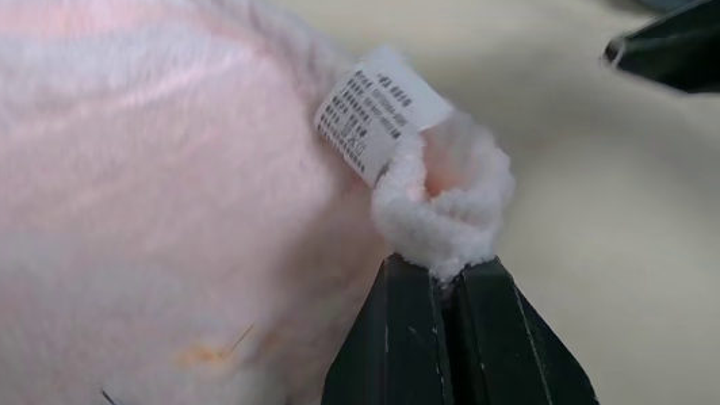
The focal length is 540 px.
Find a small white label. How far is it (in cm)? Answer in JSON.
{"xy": [378, 117], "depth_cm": 10.8}
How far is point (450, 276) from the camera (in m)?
0.079
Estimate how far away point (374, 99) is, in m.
0.110
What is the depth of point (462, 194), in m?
0.089
